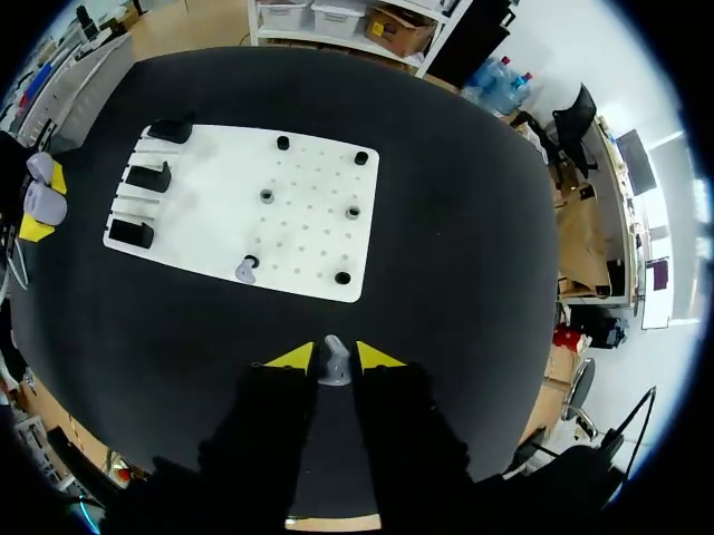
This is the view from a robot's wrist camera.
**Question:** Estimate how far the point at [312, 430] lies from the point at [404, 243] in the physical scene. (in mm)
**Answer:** 214

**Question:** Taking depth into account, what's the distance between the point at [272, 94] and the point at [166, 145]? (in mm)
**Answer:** 140

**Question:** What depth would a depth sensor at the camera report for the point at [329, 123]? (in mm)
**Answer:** 231

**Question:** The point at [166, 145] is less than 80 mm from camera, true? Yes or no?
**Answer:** no

